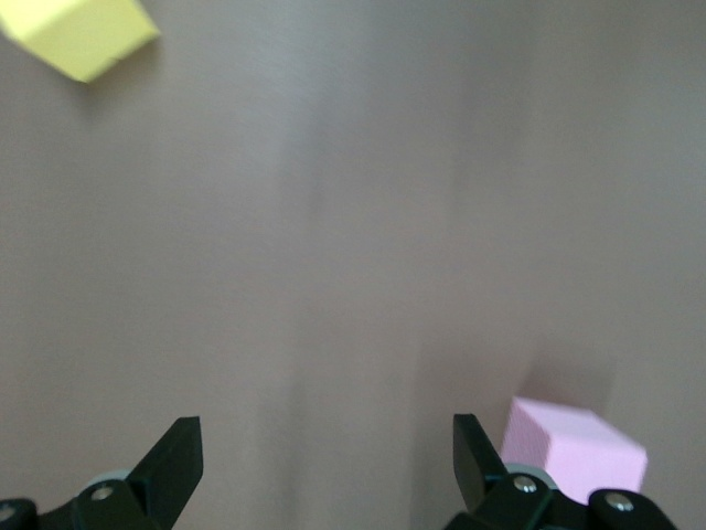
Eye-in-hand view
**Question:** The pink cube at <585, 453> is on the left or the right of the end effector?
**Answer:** right

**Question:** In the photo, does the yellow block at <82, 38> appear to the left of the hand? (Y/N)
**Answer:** Y

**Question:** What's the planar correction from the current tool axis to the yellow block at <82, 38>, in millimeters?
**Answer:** left 150 millimeters, up 184 millimeters

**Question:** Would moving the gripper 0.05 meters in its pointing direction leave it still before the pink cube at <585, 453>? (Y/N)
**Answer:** Y

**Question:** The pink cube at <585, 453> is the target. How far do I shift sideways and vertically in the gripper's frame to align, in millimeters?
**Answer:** right 149 millimeters, down 62 millimeters

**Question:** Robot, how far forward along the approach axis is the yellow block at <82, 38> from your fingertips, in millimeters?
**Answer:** 110 millimeters

